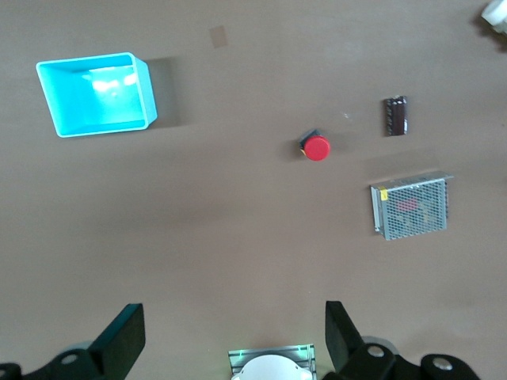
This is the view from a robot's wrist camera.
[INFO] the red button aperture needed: 3.8 centimeters.
